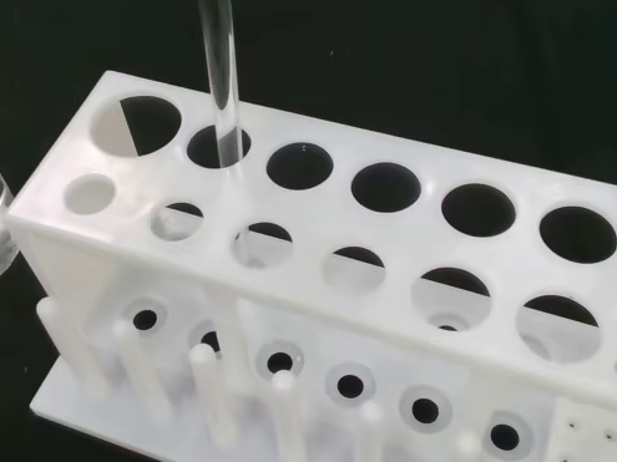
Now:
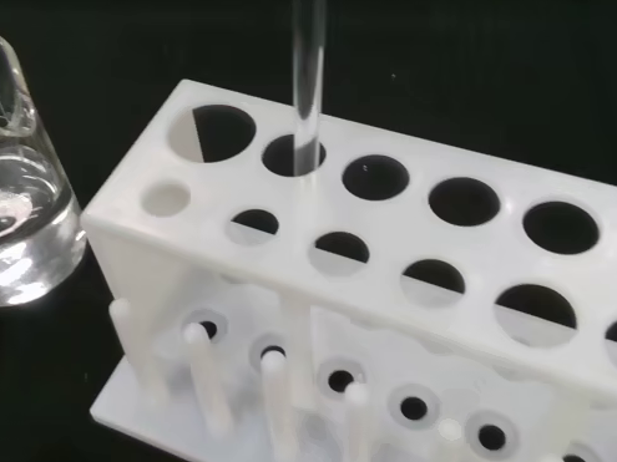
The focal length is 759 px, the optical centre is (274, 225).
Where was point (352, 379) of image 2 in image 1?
[290, 361]
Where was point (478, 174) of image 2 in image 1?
[400, 160]
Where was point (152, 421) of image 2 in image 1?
[94, 412]
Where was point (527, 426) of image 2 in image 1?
[459, 399]
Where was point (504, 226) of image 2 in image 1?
[424, 210]
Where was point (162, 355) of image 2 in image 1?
[102, 346]
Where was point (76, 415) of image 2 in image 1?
[17, 409]
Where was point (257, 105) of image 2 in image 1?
[181, 95]
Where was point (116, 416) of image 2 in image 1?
[56, 410]
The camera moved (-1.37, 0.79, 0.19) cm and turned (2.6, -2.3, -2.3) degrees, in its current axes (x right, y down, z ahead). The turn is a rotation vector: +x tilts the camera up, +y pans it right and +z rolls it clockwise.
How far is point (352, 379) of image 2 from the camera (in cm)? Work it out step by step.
Same point in image 1: (290, 361)
Lens distortion: small
Without the rotation = (290, 361) rotated by (-2.6, 2.3, 2.3) degrees = (315, 398)
Parallax in x = 315 - 352 = -37 px
Pixels from centre = 315 - 274 = 41 px
Depth = (focal length × move right - pixels from centre × move ahead) / parallax = (759 × (-1.37) - 41 × 0.19) / (-37) = (-1039.83 - 7.79) / (-37) = -1047.62 / (-37) = 28.3 cm
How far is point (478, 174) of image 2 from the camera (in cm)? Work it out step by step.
Same point in image 1: (400, 160)
Lens distortion: small
Without the rotation = (400, 160) rotated by (-2.6, 2.3, 2.3) degrees = (433, 200)
Parallax in x = 433 - 478 = -45 px
Pixels from centre = 433 - 274 = 159 px
Depth = (focal length × move right - pixels from centre × move ahead) / parallax = (759 × (-1.37) - 159 × 0.19) / (-45) = (-1039.83 - 30.21) / (-45) = -1070.04 / (-45) = 23.8 cm
